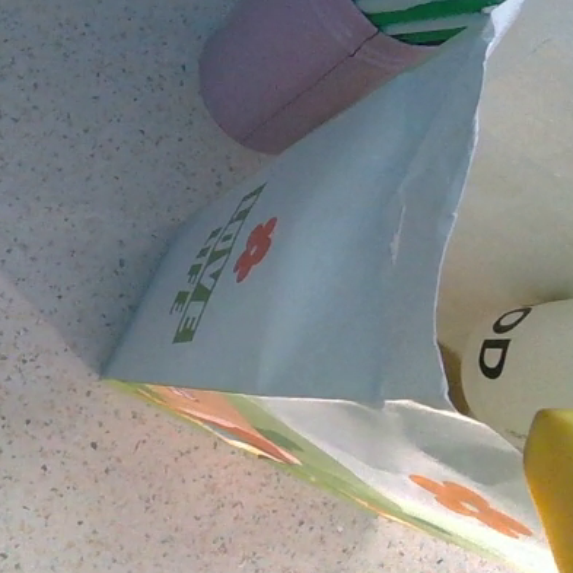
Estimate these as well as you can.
- tool tip to the bag at x=283, y=328 along axis (inches): 2
